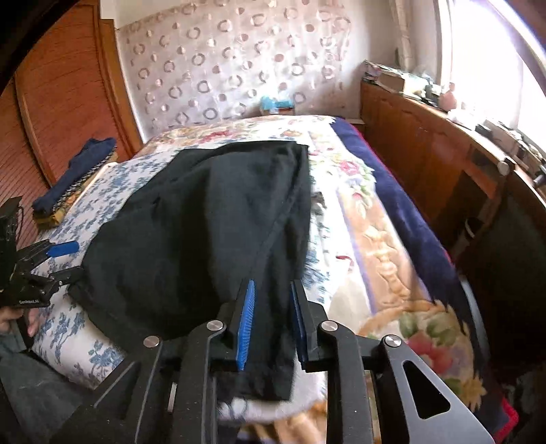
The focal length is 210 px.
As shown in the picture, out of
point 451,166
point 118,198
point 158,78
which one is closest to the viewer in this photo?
point 118,198

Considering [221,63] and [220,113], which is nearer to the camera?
[221,63]

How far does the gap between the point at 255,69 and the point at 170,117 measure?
98.2 centimetres

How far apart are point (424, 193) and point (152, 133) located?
8.458ft

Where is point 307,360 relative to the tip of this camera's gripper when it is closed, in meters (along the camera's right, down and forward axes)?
(0.011, 0.007, -0.065)

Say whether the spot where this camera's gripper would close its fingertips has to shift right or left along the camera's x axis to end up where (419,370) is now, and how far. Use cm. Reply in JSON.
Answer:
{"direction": "right", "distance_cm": 4.7}

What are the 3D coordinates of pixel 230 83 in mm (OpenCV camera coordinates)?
(-402, -1415, 1642)

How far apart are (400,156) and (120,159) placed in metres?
1.948

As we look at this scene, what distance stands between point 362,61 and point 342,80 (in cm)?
32.4

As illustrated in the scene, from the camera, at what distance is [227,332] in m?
0.075

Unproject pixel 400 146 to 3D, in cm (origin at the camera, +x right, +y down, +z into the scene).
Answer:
(96.2, -65.9, 131.8)

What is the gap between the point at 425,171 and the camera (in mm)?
1090

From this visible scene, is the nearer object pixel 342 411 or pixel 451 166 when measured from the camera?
pixel 342 411

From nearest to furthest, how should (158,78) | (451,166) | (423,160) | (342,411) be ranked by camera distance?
1. (342,411)
2. (451,166)
3. (423,160)
4. (158,78)

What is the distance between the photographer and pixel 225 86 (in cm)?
165.9

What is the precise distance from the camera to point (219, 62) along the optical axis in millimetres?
1466

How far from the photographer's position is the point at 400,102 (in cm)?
116.7

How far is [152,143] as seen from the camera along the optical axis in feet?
4.101

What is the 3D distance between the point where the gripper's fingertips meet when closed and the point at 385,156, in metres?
1.839

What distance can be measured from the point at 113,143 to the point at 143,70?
1855 millimetres

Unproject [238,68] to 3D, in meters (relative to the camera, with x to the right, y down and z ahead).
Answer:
(-0.318, -1.526, 1.540)

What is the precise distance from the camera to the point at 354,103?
1794 mm

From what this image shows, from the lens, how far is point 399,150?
1.334 metres

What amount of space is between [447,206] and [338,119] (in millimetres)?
936

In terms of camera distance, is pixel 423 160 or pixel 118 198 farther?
pixel 423 160

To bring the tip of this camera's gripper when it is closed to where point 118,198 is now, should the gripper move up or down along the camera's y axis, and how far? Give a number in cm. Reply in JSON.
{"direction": "up", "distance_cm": 11.2}

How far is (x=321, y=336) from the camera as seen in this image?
74mm
